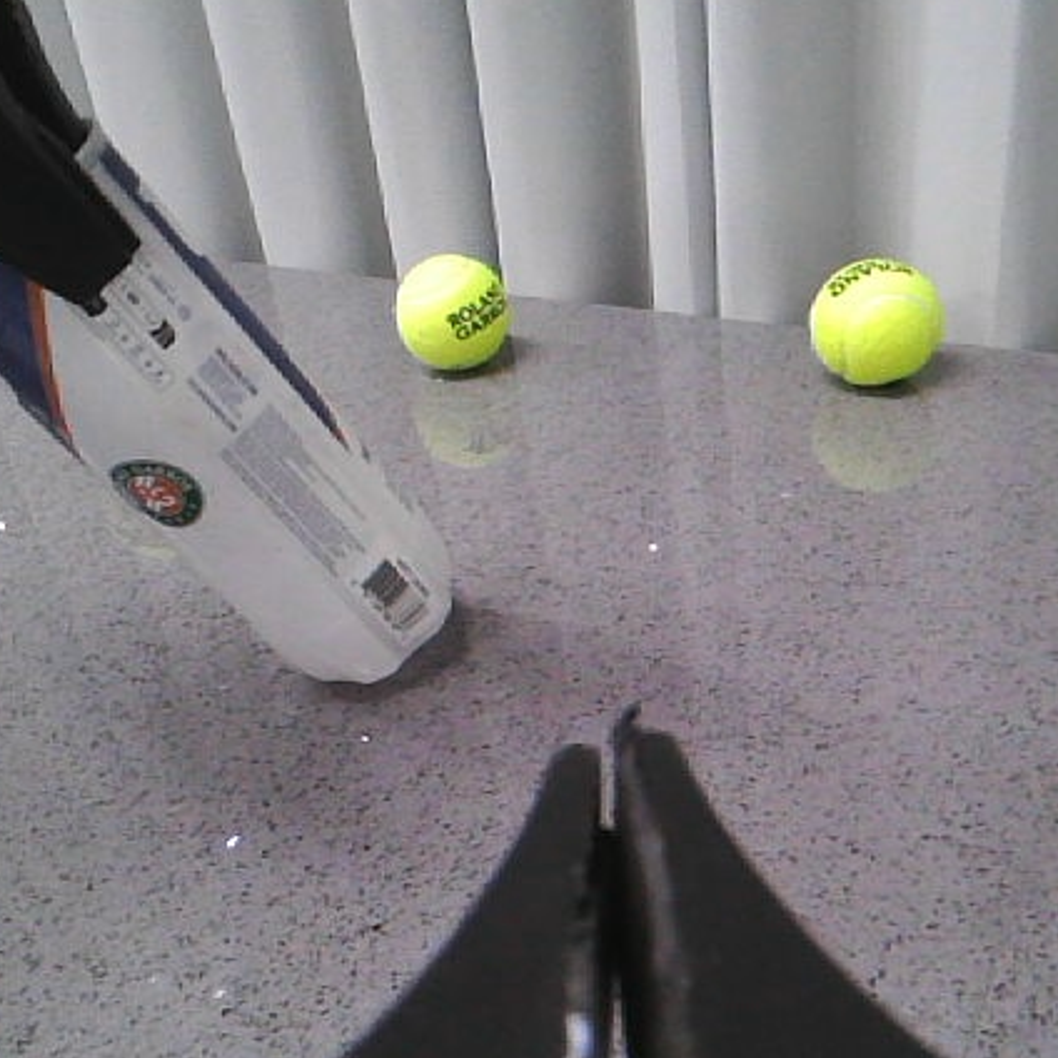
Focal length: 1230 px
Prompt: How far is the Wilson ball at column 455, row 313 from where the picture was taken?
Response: Roughly 70.8 cm.

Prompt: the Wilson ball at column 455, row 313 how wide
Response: Best guess: 6.7 cm.

